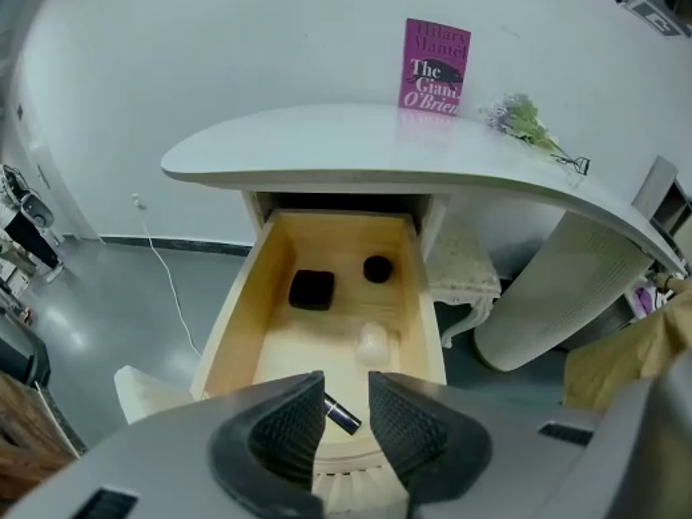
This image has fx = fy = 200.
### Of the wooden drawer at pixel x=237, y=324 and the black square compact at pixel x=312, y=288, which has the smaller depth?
the wooden drawer

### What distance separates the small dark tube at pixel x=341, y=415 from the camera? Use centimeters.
20.5 cm

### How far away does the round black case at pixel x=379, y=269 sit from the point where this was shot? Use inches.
13.2 in

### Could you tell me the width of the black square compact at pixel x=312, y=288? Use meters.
0.069 m

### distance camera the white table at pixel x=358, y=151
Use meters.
0.126 m

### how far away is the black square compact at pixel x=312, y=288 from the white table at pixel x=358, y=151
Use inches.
8.7 in

